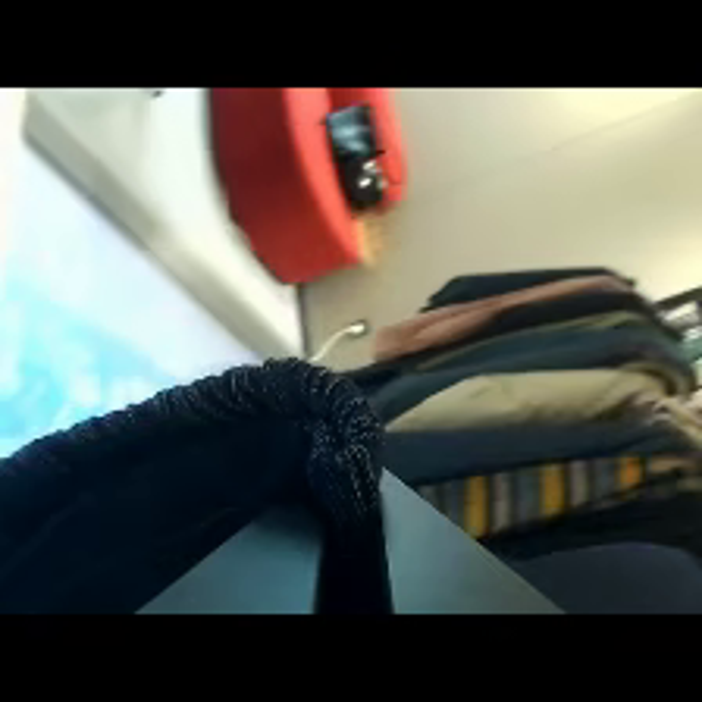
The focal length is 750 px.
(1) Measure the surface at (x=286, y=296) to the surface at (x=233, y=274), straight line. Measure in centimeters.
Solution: 33.1 cm.
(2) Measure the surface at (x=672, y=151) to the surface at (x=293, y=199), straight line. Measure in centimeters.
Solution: 80.2 cm.
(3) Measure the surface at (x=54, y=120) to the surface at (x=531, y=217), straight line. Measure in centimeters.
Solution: 113.5 cm.
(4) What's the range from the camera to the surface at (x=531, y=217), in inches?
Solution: 67.3 in.
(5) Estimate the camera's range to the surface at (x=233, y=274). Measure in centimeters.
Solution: 139.5 cm.
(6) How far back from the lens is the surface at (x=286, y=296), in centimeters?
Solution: 171.6 cm.
